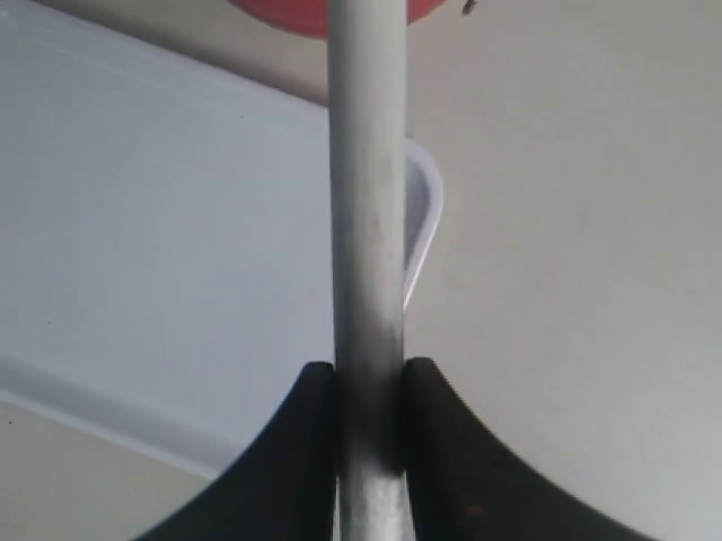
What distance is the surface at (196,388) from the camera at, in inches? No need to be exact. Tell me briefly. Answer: The estimated depth of the surface at (196,388) from the camera is 11 in.
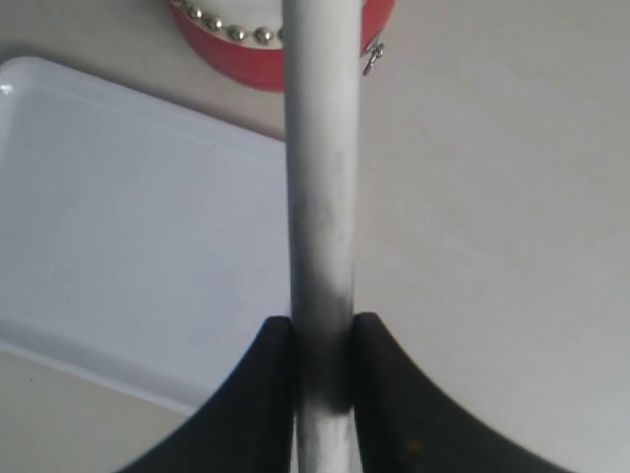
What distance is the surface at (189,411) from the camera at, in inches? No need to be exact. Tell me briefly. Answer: The estimated depth of the surface at (189,411) from the camera is 14 in.
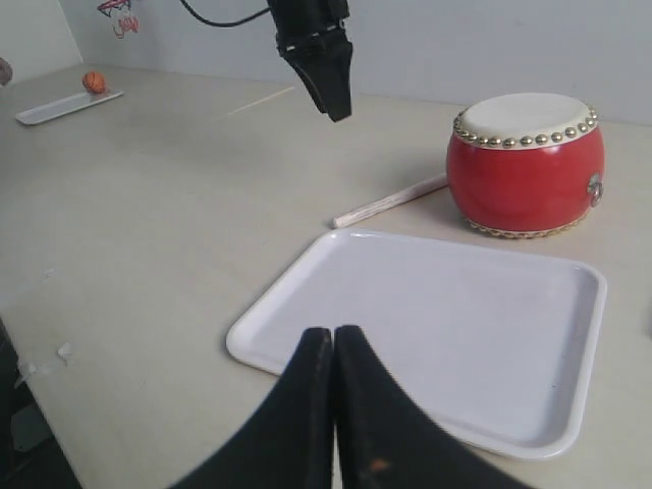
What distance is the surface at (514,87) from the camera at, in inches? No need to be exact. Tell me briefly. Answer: The estimated depth of the surface at (514,87) from the camera is 30 in.
